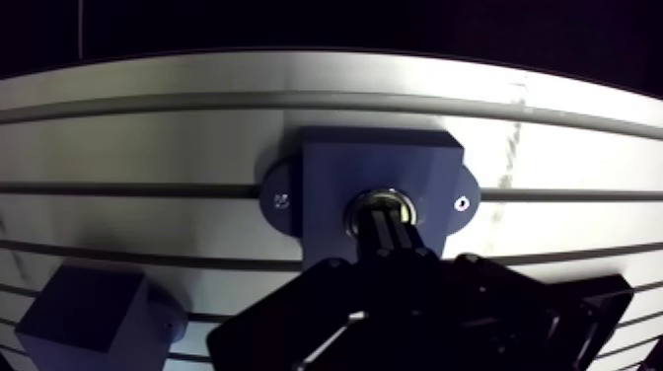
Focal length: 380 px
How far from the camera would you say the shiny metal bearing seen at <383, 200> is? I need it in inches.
6.8 in

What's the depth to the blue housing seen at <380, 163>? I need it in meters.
0.167 m

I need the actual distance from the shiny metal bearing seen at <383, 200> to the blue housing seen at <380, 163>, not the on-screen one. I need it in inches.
0.7 in

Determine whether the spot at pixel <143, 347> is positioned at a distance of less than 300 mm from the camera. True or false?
true

